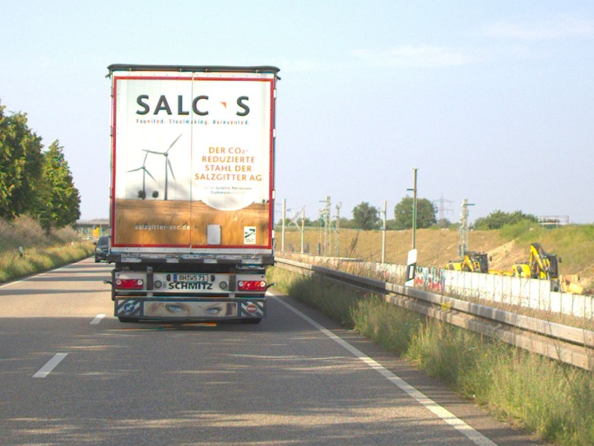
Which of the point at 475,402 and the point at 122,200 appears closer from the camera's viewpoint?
the point at 475,402

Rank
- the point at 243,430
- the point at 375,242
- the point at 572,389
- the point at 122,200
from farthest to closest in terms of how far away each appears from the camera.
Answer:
the point at 375,242
the point at 122,200
the point at 572,389
the point at 243,430

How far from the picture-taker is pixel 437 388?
19.5 metres

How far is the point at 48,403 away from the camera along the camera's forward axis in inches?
678

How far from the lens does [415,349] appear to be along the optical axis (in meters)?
24.9

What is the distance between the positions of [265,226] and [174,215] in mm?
1364

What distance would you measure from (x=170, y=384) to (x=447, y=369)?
3388 mm

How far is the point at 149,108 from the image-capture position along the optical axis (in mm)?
29303

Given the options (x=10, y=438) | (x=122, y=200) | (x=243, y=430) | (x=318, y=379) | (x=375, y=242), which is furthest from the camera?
(x=375, y=242)

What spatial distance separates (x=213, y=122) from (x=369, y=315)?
177 inches

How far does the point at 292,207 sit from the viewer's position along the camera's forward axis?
1160 inches

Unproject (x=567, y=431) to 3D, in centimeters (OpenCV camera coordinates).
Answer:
(197, 150, 1445)

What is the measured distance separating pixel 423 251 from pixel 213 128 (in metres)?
3.84

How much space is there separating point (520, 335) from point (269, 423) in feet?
15.2

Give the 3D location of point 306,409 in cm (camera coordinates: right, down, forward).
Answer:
(8, 161, 1716)

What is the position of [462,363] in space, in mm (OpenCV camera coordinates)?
(1683, 1415, 20131)

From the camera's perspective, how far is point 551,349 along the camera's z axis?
1788cm

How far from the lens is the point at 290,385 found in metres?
19.7

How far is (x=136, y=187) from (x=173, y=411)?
42.1 ft

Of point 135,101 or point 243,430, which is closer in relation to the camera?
point 243,430

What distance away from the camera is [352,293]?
37.6 metres

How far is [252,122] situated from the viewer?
29389 mm

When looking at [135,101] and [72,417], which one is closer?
[72,417]
